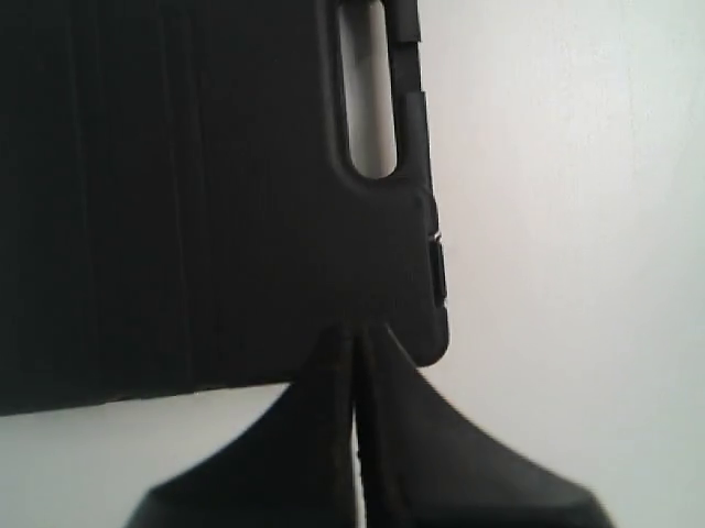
For alignment with the small latch at (437, 270), is a rightward move of the end effector required? Reply YES or NO. Answer: YES
Robot self-check: advance 0.18 meters in gripper direction; still short of the small latch at (437, 270)? Reply YES or NO. Answer: NO
